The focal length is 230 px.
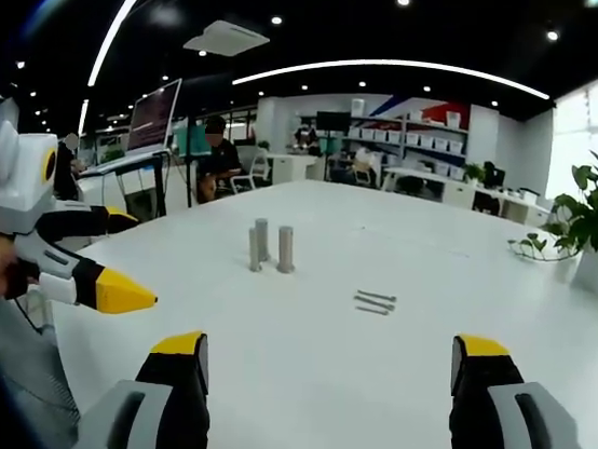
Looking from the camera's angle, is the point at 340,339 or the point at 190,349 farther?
the point at 340,339

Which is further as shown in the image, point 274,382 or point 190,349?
point 274,382

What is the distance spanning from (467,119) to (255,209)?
541.4cm

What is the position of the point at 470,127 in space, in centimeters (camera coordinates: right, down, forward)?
(363.8, -219.1, 362.6)

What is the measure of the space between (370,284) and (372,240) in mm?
170

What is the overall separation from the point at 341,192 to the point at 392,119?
467.5cm

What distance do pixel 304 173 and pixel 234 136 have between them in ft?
10.318

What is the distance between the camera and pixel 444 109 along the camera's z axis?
3.951 meters

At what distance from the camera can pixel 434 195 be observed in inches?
137.53

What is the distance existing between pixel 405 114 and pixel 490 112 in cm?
210.1

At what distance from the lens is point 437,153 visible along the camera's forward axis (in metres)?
4.127

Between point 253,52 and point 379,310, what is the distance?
187.49 inches

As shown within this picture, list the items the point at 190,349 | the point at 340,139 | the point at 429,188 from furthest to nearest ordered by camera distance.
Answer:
the point at 340,139, the point at 429,188, the point at 190,349

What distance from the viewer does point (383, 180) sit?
4.422 metres

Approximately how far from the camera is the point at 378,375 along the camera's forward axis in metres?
0.158

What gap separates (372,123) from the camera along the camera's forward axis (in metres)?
4.809

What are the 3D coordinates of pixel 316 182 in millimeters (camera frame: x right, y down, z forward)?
(87, -207, 1127)

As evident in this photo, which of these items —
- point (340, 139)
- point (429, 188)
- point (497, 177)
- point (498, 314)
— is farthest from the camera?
point (340, 139)

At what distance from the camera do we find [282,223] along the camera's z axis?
524 mm

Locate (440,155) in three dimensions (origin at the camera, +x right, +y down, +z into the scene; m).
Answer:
(3.007, -1.530, 4.093)

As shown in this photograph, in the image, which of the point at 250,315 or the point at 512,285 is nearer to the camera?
the point at 250,315

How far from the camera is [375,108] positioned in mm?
4802

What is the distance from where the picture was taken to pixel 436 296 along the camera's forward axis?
26.4 cm
